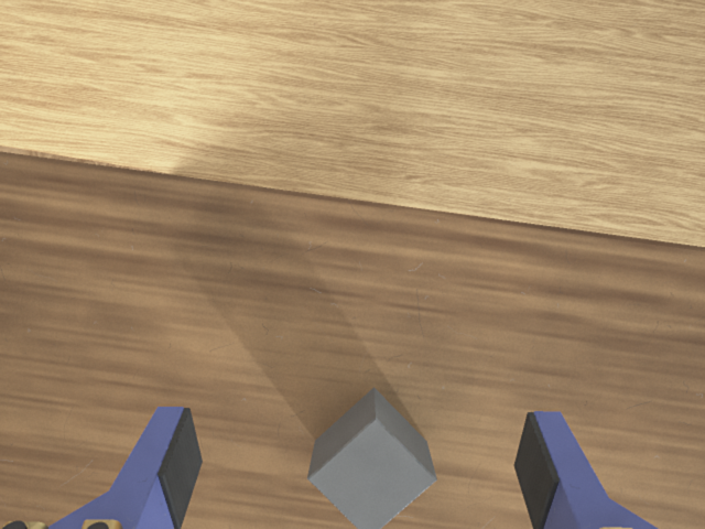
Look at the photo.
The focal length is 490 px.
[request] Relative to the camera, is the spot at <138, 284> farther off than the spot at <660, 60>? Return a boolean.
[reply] false
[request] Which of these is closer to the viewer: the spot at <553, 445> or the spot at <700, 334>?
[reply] spot at <553, 445>
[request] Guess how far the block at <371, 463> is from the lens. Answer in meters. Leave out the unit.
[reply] 0.196
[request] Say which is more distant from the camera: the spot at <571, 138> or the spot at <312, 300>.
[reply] spot at <571, 138>
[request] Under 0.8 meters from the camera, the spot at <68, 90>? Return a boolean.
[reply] false
